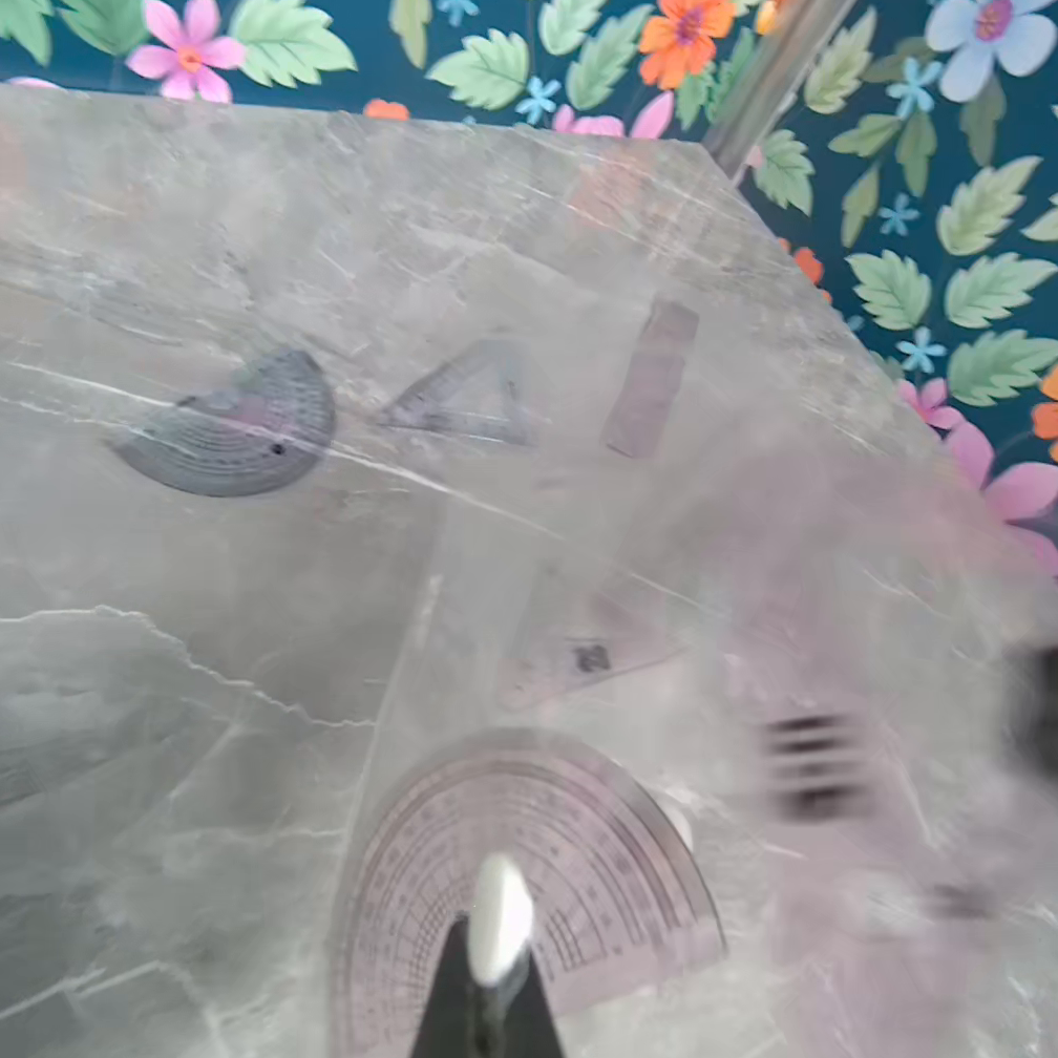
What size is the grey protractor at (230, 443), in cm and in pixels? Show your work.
Real size ≈ 8.5 cm
Opposite edges: (157, 481), (330, 393)
Size in the image = √((330 - 157)² + (481 - 393)²) = 194 px
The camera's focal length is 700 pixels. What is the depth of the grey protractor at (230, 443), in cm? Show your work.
Distance from the camera = focal length · real size / size in the image = 700 · 8.5 / 194 = 30.7 cm
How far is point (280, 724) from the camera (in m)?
0.244
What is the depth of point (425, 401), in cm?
34.6
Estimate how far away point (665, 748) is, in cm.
29.6
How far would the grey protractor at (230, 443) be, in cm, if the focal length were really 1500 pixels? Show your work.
Distance from the camera = focal length · real size / size in the image = 1500 · 8.5 / 194 = 65.7 cm
